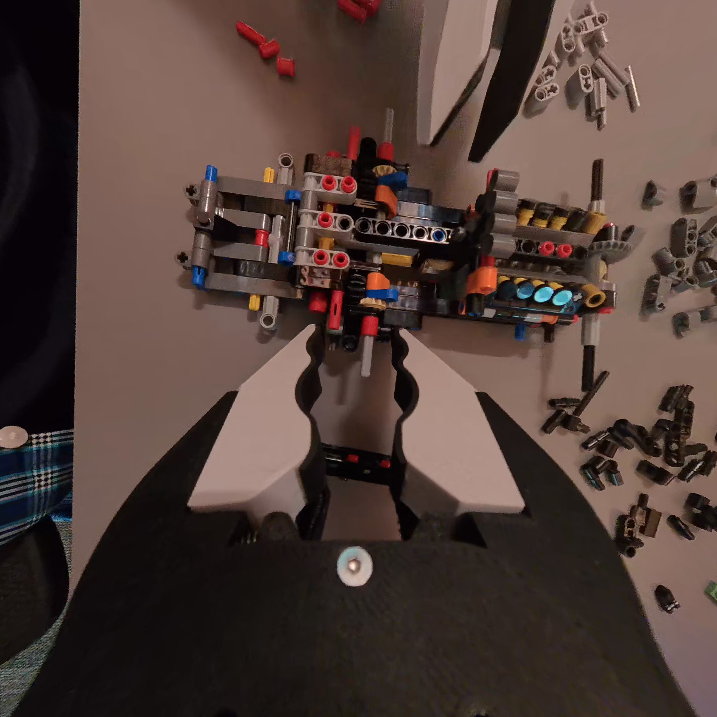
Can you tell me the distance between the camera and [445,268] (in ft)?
0.467

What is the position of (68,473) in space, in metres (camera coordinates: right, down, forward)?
(-0.146, 0.058, 0.152)

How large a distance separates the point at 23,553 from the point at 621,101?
39.6cm

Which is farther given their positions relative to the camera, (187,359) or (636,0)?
(636,0)

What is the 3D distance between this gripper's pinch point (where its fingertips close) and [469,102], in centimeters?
14.4

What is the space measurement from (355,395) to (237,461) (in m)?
0.095

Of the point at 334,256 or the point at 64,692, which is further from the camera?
the point at 334,256

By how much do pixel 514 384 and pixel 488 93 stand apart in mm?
139

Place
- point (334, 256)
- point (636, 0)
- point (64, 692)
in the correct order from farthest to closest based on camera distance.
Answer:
point (636, 0), point (334, 256), point (64, 692)

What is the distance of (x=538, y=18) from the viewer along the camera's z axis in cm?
10.9

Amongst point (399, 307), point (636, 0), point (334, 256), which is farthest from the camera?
point (636, 0)

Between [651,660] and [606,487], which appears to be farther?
[606,487]

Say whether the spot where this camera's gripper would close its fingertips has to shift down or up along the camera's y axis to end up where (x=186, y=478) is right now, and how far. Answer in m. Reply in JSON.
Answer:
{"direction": "down", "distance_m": 0.042}

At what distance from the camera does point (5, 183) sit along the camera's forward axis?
0.135 metres

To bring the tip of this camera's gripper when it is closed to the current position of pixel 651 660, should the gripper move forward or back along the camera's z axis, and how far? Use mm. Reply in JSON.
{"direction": "back", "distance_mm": 109}

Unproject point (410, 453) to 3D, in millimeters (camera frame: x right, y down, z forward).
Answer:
(13, 23, 74)

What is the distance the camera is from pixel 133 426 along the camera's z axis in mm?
149

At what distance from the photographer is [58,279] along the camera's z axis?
152 mm

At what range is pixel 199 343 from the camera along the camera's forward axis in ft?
0.501

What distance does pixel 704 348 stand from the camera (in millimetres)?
186

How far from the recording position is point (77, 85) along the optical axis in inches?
5.97

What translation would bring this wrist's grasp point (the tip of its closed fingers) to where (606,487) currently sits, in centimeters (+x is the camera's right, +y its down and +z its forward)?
(14.7, 9.2, 2.7)

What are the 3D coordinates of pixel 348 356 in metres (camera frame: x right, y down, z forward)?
(-0.005, -0.001, 0.162)

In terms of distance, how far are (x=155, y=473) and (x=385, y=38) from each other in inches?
8.97

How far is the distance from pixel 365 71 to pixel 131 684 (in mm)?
233

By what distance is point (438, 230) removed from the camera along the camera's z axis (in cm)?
12.8

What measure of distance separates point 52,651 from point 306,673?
3.8 centimetres
